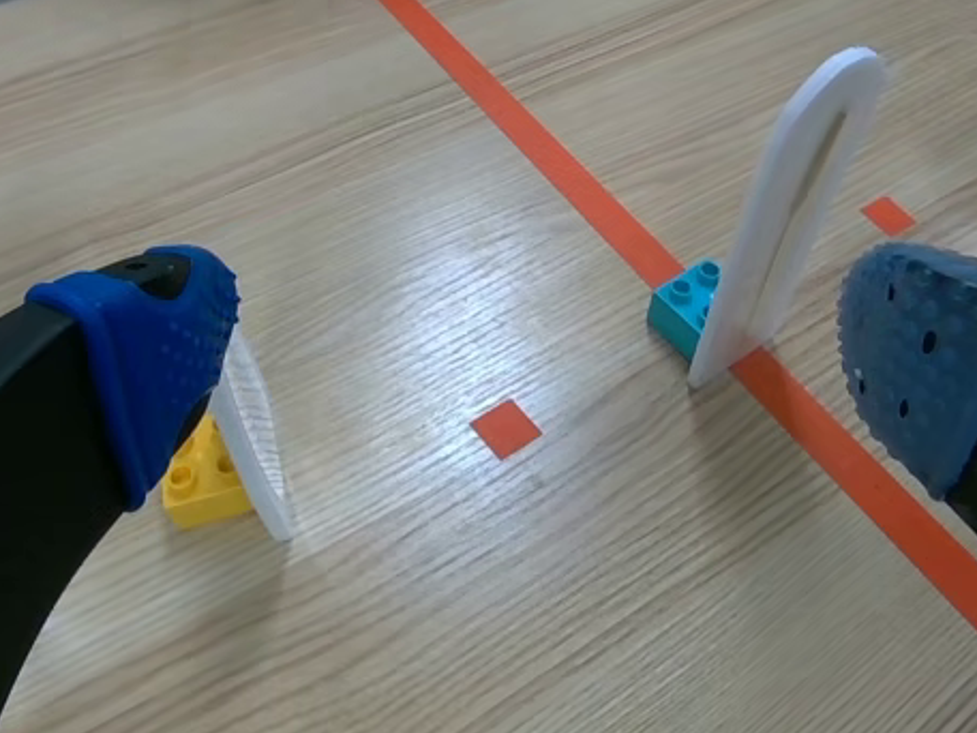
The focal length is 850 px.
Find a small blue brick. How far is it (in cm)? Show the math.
Position in the image: (684, 307)
Opposite edges: (668, 341), (694, 264)
Size in pixels = sqrt((694 - 668)^2 + (341 - 264)^2) = 81 px
True size: about 3.4 cm
Depth = focal length * true size / size in pixels = 850 * 3.4 / 81 = 35.7 cm
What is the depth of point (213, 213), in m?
0.389
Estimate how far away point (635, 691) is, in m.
0.261
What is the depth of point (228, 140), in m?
0.422
